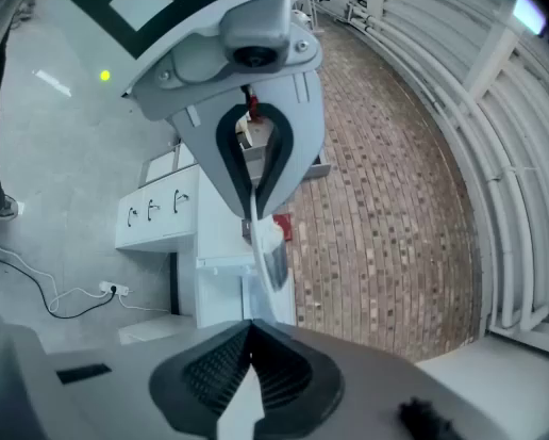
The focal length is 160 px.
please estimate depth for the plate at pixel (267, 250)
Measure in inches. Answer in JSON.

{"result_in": 5.9}

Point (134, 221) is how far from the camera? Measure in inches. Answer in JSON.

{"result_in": 26.6}

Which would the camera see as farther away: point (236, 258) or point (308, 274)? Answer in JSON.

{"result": "point (308, 274)"}

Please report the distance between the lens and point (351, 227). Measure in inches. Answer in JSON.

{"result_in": 39.1}

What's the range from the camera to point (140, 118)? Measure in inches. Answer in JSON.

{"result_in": 38.1}

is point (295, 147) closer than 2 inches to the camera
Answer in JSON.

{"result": false}

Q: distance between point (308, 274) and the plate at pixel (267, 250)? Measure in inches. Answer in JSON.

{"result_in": 35.5}

